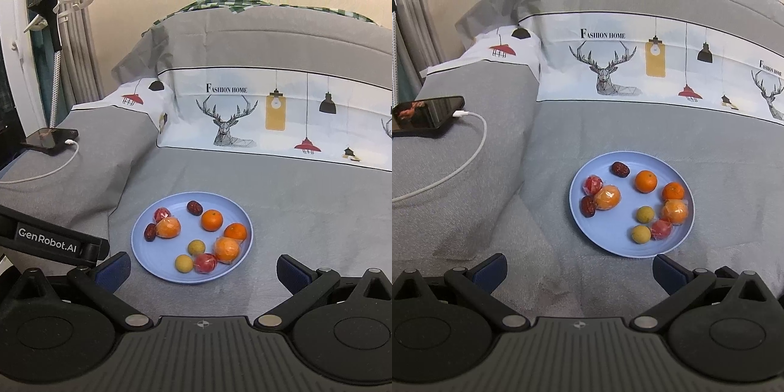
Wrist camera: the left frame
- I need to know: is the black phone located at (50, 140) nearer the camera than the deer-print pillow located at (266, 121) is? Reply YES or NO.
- YES
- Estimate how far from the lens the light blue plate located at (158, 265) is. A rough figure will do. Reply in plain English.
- I'd estimate 334 millimeters.
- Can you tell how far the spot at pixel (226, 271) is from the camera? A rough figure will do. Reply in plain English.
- The depth is 291 millimeters.
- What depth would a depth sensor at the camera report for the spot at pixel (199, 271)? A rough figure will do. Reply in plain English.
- I'd say 312 millimeters.
